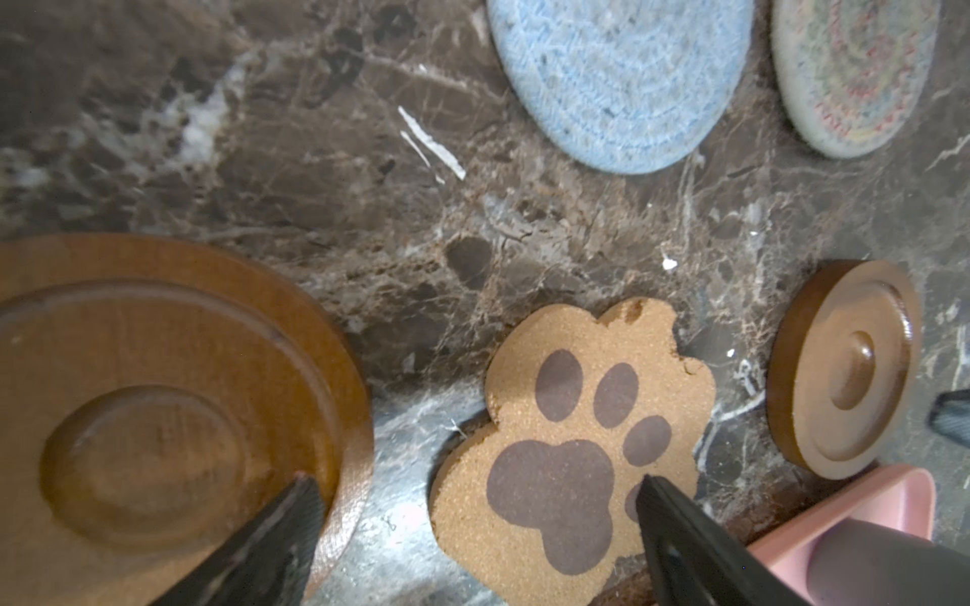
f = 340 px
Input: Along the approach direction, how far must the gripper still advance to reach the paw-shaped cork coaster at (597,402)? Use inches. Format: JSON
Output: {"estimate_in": 1.5}
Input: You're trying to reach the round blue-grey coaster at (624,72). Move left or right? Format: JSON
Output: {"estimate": "right"}
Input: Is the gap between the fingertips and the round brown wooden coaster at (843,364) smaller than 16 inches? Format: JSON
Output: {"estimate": true}
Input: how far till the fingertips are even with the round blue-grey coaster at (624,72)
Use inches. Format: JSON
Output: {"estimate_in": 3.0}
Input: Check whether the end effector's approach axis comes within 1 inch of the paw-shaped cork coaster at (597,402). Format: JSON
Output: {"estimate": false}
